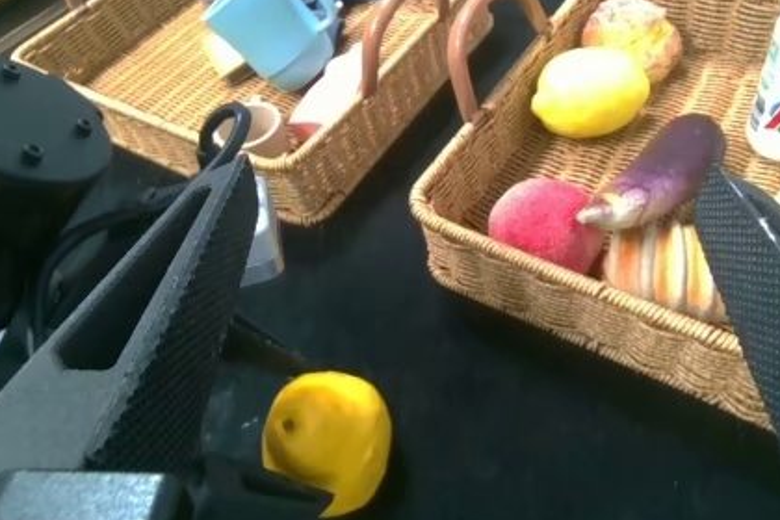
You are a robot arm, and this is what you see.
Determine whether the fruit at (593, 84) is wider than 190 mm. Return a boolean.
false
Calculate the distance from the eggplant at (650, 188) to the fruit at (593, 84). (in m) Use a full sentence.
The actual distance between the eggplant at (650, 188) and the fruit at (593, 84) is close to 0.122 m.
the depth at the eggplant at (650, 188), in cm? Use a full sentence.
From the lens, the eggplant at (650, 188) is about 33.7 cm away.
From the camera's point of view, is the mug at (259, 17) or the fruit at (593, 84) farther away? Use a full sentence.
From the camera's viewpoint, the farther of the fruit at (593, 84) and the mug at (259, 17) is the mug.
